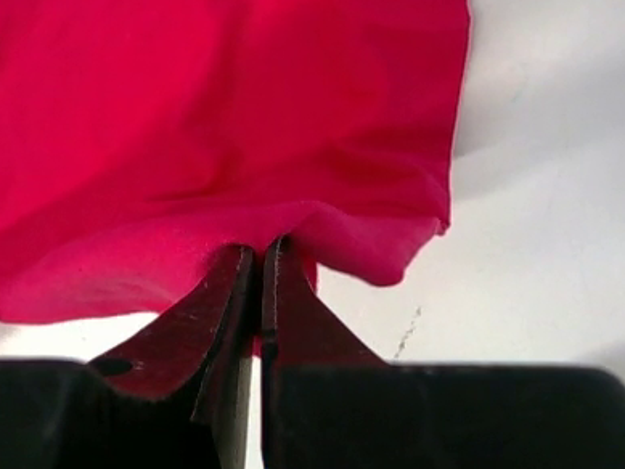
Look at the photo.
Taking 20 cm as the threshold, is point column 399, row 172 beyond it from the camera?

yes

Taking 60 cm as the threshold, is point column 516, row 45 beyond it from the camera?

no

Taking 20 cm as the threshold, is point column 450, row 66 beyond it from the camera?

yes

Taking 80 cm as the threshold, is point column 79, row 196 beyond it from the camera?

no

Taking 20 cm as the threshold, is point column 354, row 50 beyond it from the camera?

yes

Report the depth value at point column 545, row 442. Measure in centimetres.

3.3

